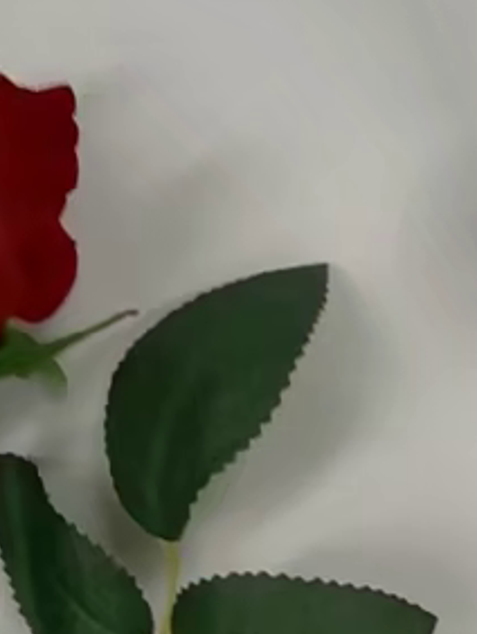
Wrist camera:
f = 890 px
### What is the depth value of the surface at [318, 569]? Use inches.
Around 7.8 inches

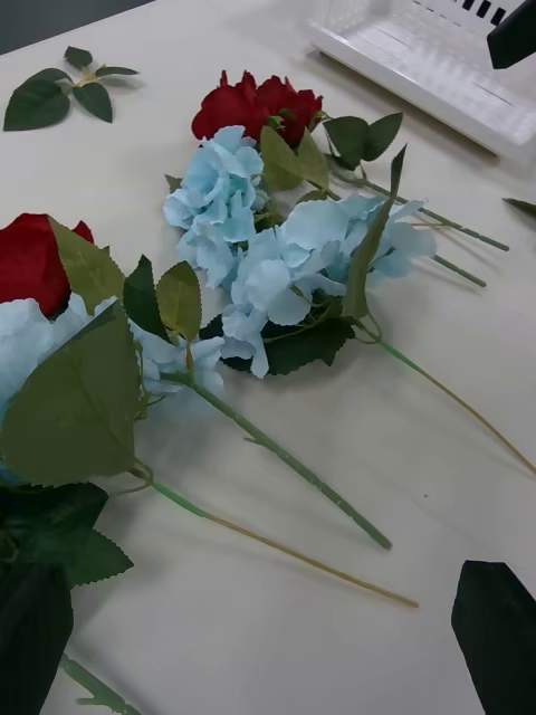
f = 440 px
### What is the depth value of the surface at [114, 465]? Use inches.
Around 9.2 inches

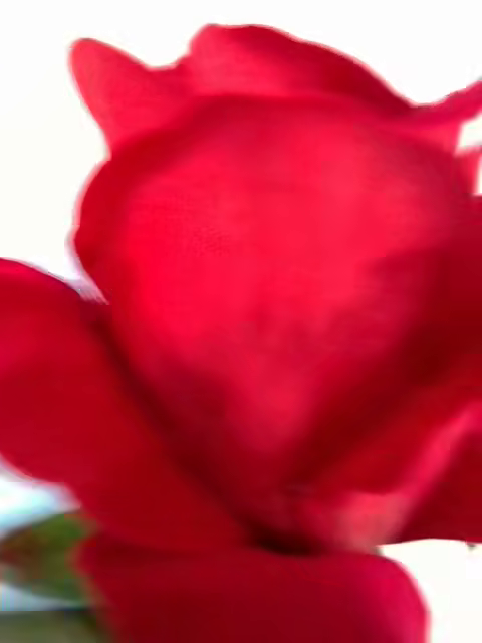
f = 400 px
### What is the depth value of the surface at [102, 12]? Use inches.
Around 3.6 inches

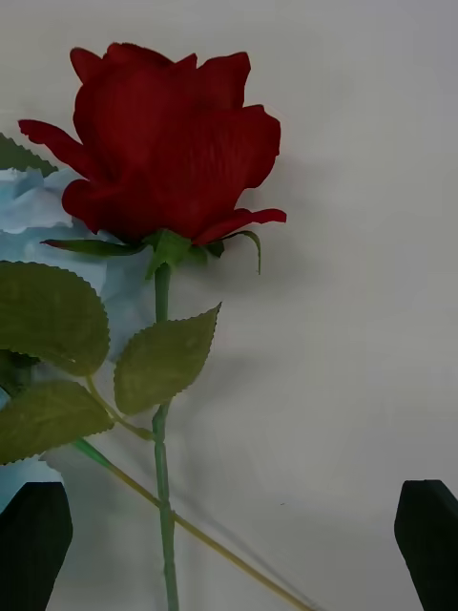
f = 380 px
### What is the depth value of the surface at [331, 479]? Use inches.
Around 7.5 inches

